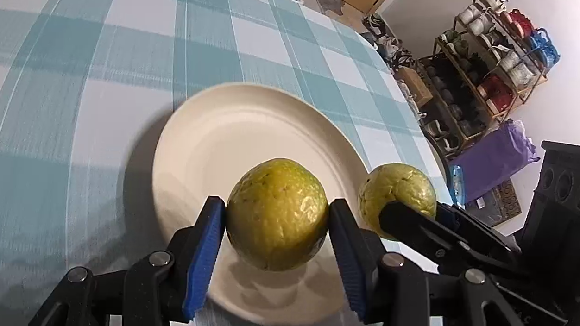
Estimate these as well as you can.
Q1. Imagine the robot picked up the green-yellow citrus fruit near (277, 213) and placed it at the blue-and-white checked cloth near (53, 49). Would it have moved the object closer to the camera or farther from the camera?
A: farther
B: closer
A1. A

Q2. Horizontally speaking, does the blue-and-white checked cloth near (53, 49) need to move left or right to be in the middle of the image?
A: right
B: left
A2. A

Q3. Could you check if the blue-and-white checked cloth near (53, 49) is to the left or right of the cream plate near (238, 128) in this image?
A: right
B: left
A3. B

